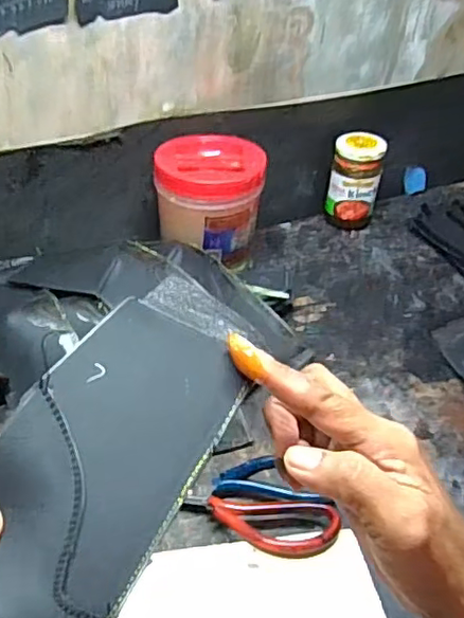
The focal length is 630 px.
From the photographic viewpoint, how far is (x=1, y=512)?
24.7 centimetres

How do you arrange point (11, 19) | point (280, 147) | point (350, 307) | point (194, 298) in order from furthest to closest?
point (280, 147) → point (350, 307) → point (11, 19) → point (194, 298)

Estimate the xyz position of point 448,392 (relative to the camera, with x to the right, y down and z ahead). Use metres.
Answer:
(0.214, 0.084, 0.649)

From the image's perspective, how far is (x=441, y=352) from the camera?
2.256 ft

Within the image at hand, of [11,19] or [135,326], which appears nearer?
[135,326]

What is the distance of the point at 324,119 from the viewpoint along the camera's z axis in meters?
0.837

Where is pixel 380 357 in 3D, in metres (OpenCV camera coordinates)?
(0.156, 0.053, 0.686)

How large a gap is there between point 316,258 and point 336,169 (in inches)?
4.50

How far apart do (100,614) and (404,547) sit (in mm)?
122

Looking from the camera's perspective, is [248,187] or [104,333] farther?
[248,187]

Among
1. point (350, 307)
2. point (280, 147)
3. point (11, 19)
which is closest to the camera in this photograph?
point (11, 19)

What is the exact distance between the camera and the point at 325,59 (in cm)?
78.7

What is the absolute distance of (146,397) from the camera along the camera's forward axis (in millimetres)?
276

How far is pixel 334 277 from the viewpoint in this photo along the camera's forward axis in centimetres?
78.6

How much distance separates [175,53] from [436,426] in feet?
1.564

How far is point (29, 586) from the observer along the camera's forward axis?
0.236m

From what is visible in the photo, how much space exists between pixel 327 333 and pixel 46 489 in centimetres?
48.9

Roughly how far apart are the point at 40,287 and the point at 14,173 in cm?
14.5

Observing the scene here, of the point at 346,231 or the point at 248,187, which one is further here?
the point at 346,231

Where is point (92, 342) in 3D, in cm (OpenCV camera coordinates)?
(-6.2, 1.5, 27.6)

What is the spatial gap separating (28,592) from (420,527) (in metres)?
0.156

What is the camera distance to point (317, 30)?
2.489 ft

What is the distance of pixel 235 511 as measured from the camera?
50.5 centimetres
